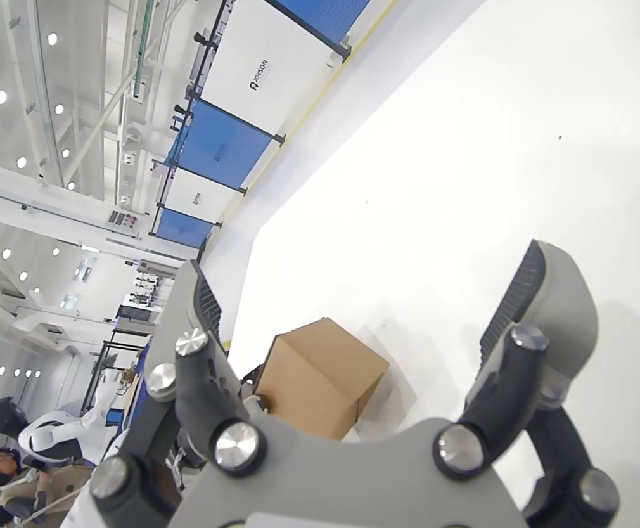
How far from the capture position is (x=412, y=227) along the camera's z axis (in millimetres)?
339

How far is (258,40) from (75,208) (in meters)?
3.489

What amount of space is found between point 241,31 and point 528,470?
3680mm

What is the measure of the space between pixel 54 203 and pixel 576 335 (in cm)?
554.7

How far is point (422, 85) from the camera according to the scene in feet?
1.316

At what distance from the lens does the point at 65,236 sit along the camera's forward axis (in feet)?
14.093

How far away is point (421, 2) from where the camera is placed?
198.8cm

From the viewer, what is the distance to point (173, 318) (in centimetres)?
9.5

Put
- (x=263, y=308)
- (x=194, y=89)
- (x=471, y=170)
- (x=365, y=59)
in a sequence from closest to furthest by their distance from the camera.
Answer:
(x=471, y=170) → (x=263, y=308) → (x=365, y=59) → (x=194, y=89)

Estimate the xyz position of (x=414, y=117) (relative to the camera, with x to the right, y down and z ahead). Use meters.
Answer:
(0.131, -0.201, 0.396)

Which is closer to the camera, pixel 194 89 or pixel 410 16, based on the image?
pixel 410 16

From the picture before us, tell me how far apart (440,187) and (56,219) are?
214.98 inches

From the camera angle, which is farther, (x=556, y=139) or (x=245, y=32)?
(x=245, y=32)

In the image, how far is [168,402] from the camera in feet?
0.267

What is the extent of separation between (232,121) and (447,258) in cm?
423.2

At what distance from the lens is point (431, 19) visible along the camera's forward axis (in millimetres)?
1805

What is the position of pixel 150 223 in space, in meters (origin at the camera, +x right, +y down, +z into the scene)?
(-2.845, -0.697, 5.292)

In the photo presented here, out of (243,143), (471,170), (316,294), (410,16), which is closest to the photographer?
(471,170)

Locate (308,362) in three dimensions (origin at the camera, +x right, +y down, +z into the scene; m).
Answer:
(-0.008, 0.083, 0.268)

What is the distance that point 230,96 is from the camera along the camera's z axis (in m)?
3.549

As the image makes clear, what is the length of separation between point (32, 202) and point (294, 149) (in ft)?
11.568

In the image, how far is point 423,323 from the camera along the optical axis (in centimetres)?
28.7

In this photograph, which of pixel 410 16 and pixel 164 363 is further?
pixel 410 16
